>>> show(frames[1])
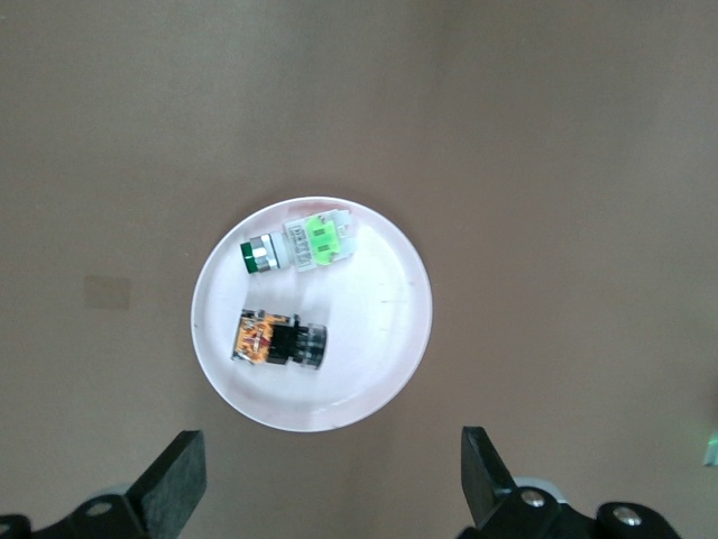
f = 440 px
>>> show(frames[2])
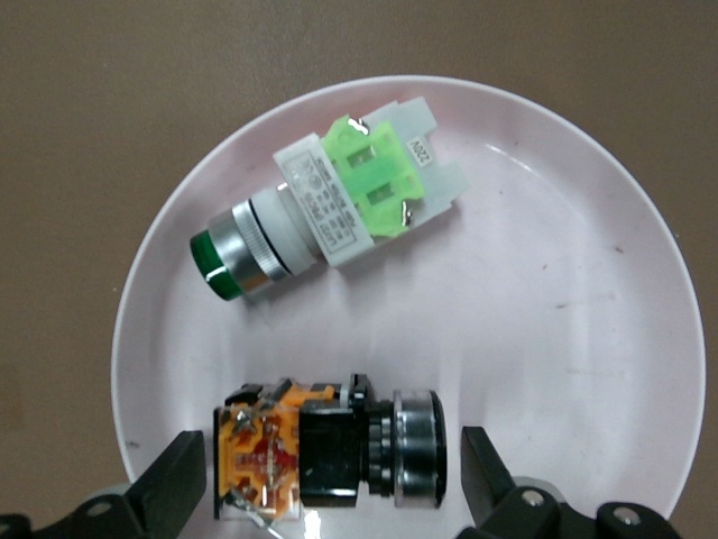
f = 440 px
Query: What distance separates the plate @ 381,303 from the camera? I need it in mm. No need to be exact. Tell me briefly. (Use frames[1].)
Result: About 360 millimeters from the camera.
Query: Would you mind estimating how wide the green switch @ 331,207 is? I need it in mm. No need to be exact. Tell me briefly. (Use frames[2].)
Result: Close to 37 millimeters.
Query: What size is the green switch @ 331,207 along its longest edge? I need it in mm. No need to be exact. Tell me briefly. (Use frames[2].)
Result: 77 millimeters, roughly.
